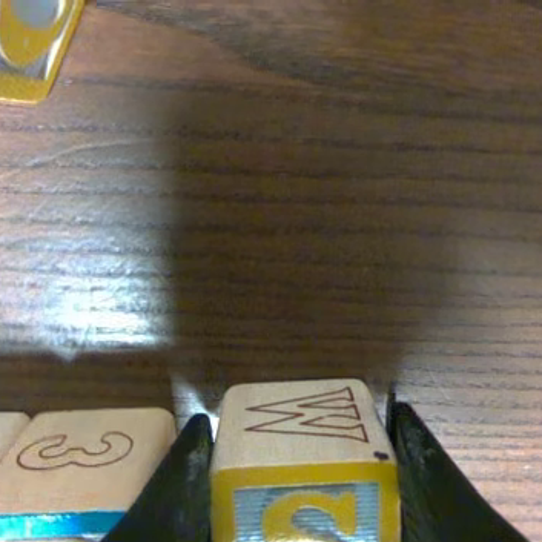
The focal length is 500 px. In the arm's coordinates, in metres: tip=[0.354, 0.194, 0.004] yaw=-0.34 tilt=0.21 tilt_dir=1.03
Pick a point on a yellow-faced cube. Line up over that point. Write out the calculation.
Yellow-faced cube: pixel (304, 482)
Spot straight below the gripper: (287, 456)
Gap right in the image ≈ 0.003 m
Gap up in the image ≈ 0.006 m, ignoring height (the point only appears below the landing spot because of the viewpoint)
Image right, in the arm's axes = (cos(yaw), sin(yaw)) = (cos(-0.34), sin(-0.34)) = (0.943, -0.333)
Image up, in the arm's axes = (-sin(yaw), cos(yaw)) = (0.333, 0.943)
Move = gap right · image right + gap up · image up = 0.003 · (0.943, -0.333) + 0.006 · (0.333, 0.943) = (0.005, 0.005) m
New position = tip + move = (0.354, 0.194) + (0.005, 0.005) = (0.359, 0.199) m
Distance to move = √(0.005² + 0.005²) = 0.007 m
Already lined up (within 0.02 m)? 0.007 < 0.02, so yes
